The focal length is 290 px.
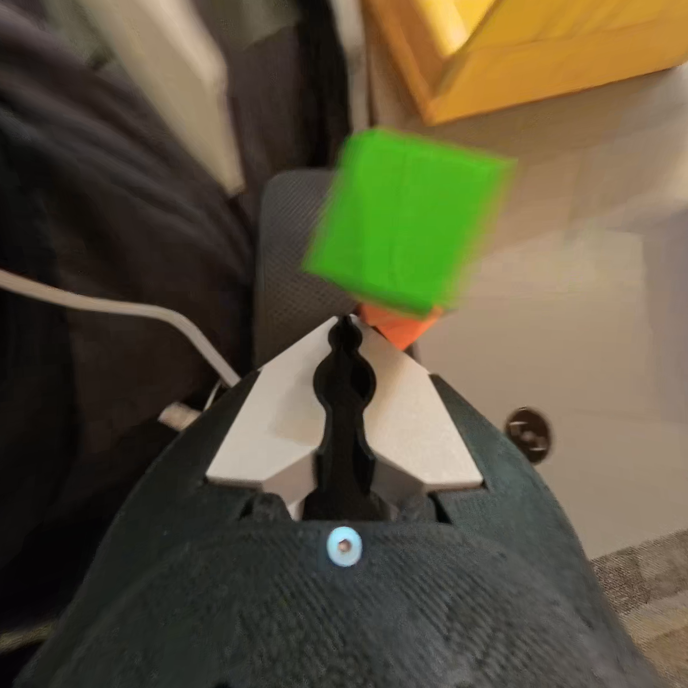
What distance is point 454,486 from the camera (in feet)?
0.21

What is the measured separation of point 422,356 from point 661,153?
0.915 ft

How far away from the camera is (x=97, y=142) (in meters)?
0.19

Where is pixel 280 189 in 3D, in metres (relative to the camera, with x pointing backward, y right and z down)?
(-0.186, -0.040, -0.098)

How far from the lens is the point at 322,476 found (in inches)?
2.95

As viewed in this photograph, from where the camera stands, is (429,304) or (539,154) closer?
(429,304)

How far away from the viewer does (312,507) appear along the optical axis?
16.1cm

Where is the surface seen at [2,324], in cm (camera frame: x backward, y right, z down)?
(-13.5, -15.5, -0.9)

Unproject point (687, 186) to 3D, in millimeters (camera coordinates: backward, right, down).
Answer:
(-240, 284, -130)

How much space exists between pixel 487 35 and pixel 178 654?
0.24 metres

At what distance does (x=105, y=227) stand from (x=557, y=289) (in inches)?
11.38

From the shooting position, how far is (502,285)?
196mm

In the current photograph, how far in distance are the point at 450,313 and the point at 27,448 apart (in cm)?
23.5

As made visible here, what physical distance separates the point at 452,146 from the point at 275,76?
187 mm

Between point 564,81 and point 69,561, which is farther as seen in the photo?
point 564,81

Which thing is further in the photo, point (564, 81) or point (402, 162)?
point (564, 81)

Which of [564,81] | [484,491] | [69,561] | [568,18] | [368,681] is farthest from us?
[564,81]

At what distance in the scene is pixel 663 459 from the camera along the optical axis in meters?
0.20

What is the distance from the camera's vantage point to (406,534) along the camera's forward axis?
5.1cm

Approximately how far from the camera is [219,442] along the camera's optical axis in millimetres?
72

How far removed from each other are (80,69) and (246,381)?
0.828 feet

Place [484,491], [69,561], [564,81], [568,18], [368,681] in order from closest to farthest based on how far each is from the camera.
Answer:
[368,681]
[484,491]
[568,18]
[69,561]
[564,81]

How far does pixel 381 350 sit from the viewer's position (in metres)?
0.11
